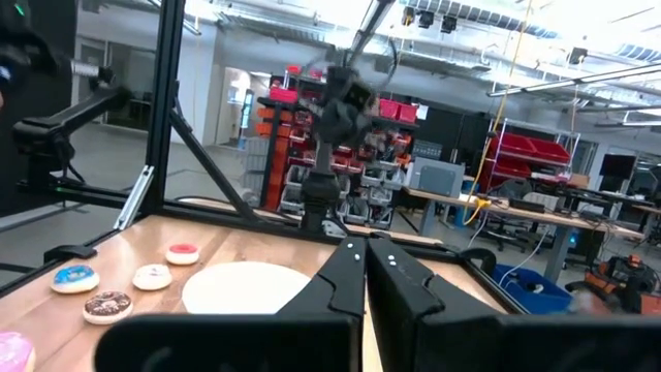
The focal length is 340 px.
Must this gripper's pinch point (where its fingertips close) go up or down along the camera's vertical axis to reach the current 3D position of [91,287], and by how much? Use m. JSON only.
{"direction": "down", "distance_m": 0.112}

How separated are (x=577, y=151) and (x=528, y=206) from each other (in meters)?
3.145

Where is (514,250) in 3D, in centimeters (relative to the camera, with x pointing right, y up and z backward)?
(196.2, -67.5, -355.1)

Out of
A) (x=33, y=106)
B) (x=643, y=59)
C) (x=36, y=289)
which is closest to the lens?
(x=36, y=289)

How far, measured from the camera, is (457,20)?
3.827 m

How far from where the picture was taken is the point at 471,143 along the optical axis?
3.931 metres

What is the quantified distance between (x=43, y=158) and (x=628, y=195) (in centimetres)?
451.4

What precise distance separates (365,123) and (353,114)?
2.8cm

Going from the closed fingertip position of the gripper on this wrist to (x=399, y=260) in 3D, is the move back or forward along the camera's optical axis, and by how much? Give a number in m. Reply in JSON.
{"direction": "back", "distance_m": 0.027}

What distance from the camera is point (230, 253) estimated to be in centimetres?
61.5

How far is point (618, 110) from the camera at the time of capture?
460.0 centimetres

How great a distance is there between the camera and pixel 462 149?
392.6cm

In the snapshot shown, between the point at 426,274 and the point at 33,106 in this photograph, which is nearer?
the point at 426,274

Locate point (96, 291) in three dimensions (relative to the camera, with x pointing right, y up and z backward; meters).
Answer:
(-0.303, -0.135, -0.429)

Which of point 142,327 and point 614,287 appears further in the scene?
point 614,287

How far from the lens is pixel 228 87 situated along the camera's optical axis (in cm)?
468.1

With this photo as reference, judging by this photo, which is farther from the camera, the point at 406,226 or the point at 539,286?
the point at 406,226

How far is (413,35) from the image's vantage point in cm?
431.7

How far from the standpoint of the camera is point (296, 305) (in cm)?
6.1

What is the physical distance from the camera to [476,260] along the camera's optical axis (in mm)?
802

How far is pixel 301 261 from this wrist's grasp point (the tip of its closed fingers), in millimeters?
544

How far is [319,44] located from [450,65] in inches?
73.58

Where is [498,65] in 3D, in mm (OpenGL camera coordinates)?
(2315, 1683, -4598)

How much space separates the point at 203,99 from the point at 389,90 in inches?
102.48

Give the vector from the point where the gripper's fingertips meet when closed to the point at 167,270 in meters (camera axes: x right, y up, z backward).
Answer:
(-0.252, -0.104, -0.383)

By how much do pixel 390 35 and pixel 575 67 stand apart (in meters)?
2.466

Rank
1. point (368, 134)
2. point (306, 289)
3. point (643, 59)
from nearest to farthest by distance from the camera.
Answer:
point (306, 289), point (368, 134), point (643, 59)
